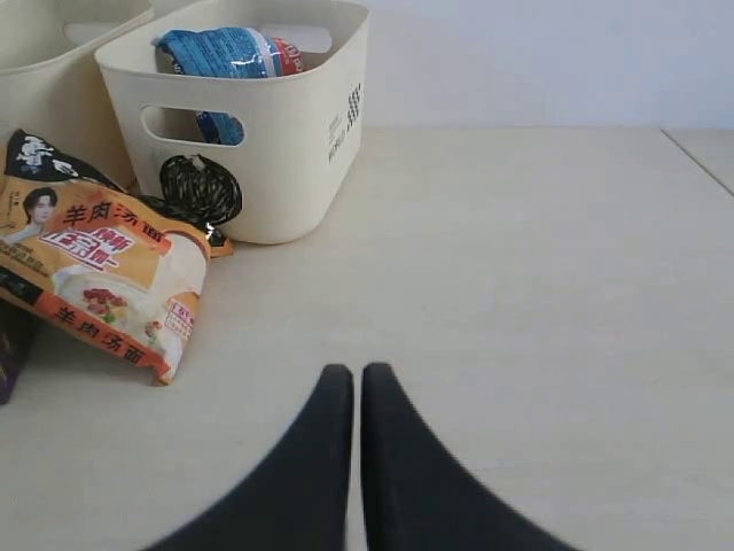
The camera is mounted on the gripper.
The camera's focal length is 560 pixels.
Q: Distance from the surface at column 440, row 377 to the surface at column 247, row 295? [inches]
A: approximately 6.2 in
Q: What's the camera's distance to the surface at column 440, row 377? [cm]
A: approximately 35.3 cm
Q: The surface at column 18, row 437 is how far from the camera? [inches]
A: approximately 12.5 in
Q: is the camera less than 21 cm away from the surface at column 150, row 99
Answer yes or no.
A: no
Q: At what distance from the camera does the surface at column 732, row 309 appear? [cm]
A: approximately 40.6 cm
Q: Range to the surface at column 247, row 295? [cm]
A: approximately 41.8 cm
